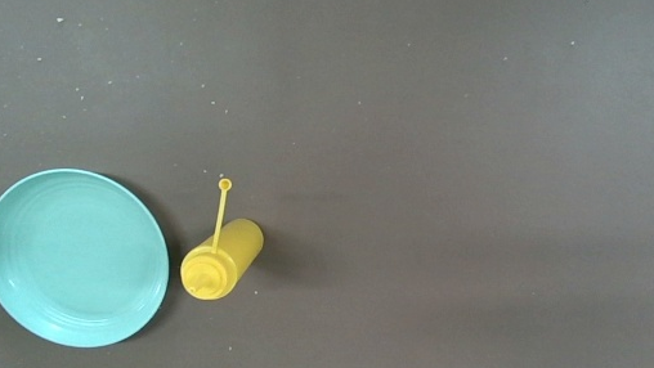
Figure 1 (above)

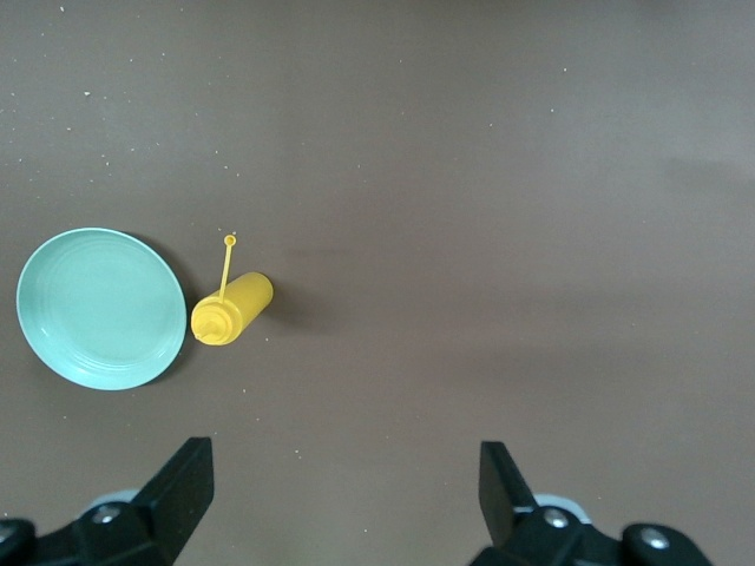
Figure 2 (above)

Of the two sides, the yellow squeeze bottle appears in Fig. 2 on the left.
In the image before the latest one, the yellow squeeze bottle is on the left.
